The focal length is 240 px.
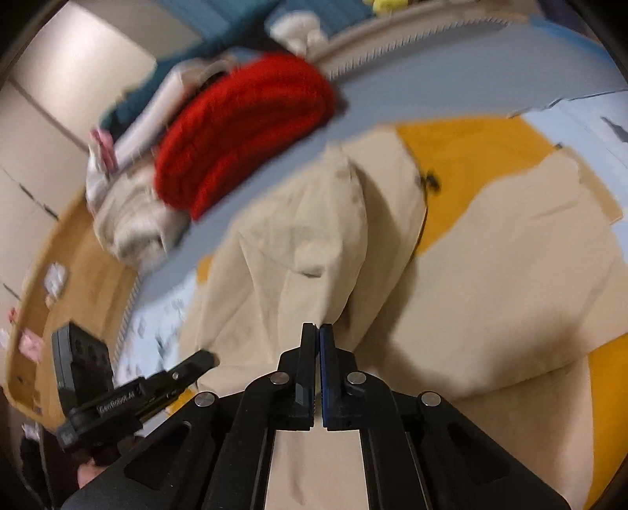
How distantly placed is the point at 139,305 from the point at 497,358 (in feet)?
3.557

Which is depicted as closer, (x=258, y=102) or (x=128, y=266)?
(x=258, y=102)

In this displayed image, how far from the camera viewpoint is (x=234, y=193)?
61.7 cm

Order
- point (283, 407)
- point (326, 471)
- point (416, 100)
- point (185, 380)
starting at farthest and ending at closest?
point (416, 100) > point (185, 380) > point (326, 471) > point (283, 407)

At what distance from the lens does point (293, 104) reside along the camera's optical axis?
43.3cm

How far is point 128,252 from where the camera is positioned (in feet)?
2.717

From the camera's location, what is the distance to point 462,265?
6.01 inches

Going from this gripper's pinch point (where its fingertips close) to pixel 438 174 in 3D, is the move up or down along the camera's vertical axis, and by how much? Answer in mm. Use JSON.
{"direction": "up", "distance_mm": 126}

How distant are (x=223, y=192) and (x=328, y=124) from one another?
341 mm

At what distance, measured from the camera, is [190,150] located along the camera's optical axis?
0.490 metres

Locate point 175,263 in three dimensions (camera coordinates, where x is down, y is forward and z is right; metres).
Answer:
(-0.006, 0.674, -0.439)

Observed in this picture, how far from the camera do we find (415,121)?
0.302 m

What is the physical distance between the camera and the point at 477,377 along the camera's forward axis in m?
0.116

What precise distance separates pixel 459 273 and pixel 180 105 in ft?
2.421

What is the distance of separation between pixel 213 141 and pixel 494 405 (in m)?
0.650

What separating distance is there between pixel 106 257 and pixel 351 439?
4.363 feet

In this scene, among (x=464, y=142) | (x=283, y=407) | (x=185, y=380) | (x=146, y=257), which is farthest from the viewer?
(x=146, y=257)

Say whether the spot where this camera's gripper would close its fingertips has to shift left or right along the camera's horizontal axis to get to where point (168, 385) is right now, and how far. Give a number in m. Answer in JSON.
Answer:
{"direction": "left", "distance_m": 0.118}

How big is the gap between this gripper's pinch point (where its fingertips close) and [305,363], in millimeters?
43

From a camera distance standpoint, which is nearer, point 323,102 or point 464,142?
point 464,142

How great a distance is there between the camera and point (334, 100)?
0.457 m

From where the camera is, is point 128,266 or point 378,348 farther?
point 128,266

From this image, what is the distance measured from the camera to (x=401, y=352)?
0.158 metres

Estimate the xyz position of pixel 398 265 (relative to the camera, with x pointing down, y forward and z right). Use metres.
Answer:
(0.000, 0.179, 0.064)

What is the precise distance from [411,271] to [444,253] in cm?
3.1

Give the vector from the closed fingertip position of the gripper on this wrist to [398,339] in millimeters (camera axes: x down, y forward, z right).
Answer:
(17, 34, 59)

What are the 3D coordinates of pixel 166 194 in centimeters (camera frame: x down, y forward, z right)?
(-20.9, 58.8, -43.4)
